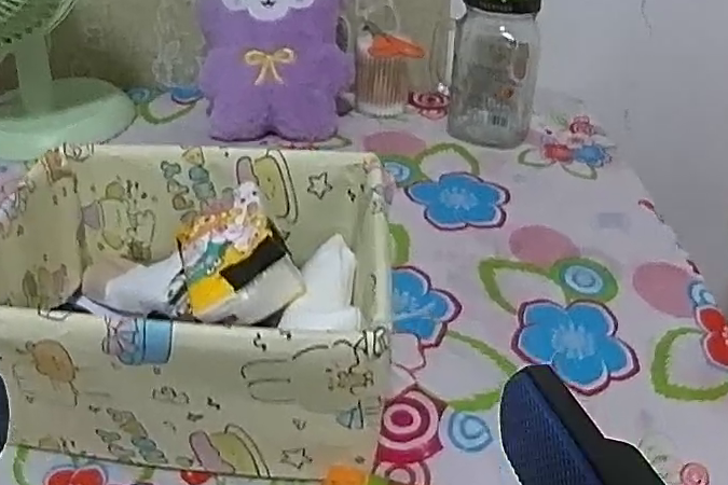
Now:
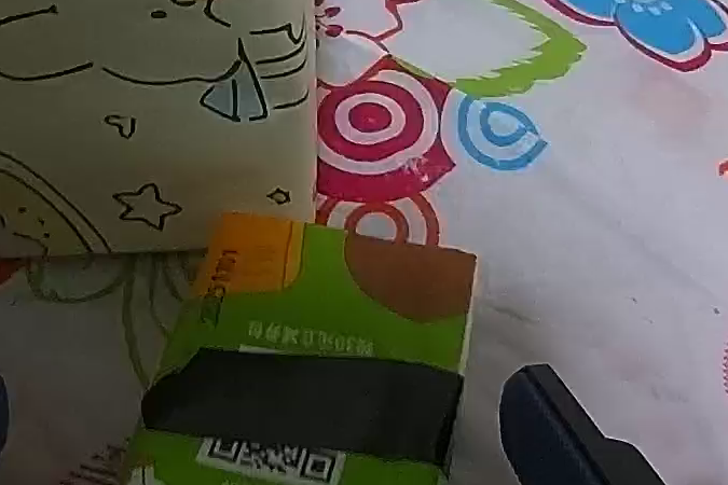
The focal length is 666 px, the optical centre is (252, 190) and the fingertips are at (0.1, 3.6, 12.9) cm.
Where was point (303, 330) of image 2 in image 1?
out of view
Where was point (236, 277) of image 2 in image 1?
out of view
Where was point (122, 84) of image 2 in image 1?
[304, 410]
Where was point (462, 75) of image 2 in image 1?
[454, 398]
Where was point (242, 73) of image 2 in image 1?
[357, 411]
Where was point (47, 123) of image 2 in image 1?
[265, 418]
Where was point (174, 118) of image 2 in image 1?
[322, 424]
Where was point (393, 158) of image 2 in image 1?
[411, 442]
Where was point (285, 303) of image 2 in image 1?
out of view
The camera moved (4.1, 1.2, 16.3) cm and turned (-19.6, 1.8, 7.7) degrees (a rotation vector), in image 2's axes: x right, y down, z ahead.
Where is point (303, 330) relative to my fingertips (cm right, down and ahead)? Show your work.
Same point in image 1: out of view, so can't triangulate
Depth by eye ≈ 11.5 cm
Right of the camera = (x − centre x) × depth ÷ focal length = (303 − 252) × 11.5 ÷ 666 = 0.9 cm
Down from the camera = (y − centre y) × depth ÷ focal length = (330 − 190) × 11.5 ÷ 666 = 2.4 cm
Offset = (right, down, depth) − fingertips = (0.9, 2.4, 11.5) − (0.1, 3.6, 12.9) = (0.8, -1.2, -1.4) cm
Would closing now pinch that exact spot? maybe
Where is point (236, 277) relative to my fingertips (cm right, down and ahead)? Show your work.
Same point in image 1: out of view, so can't triangulate
Depth by eye ≈ 12.4 cm
Right of the camera = (x − centre x) × depth ÷ focal length = (236 − 252) × 12.4 ÷ 666 = -0.3 cm
Down from the camera = (y − centre y) × depth ÷ focal length = (277 − 190) × 12.4 ÷ 666 = 1.6 cm
Offset = (right, down, depth) − fingertips = (-0.3, 1.6, 12.4) − (0.1, 3.6, 12.9) = (-0.4, -2.0, -0.5) cm
Would closing now pinch that exact spot? no
